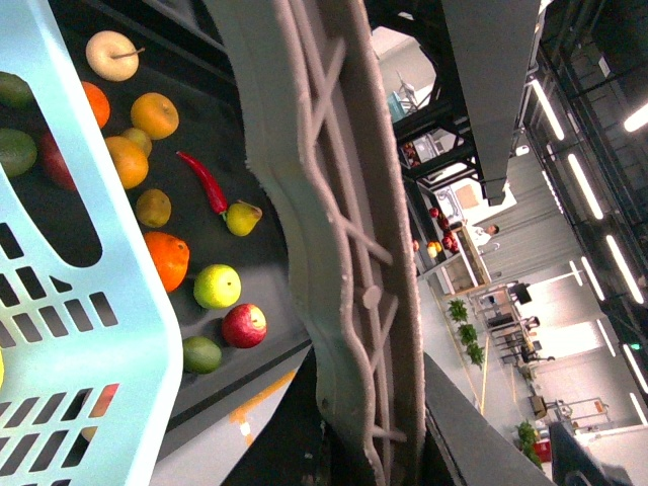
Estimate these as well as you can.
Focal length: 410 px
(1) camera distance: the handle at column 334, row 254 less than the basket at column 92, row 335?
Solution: Yes.
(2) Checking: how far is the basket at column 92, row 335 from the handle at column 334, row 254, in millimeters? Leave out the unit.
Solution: 236
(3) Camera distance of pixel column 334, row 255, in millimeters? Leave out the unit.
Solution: 61
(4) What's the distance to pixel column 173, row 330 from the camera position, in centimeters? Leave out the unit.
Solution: 24.1
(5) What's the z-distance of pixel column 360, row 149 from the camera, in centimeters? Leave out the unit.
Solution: 6.4
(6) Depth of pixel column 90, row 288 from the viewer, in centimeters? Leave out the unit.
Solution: 24.1
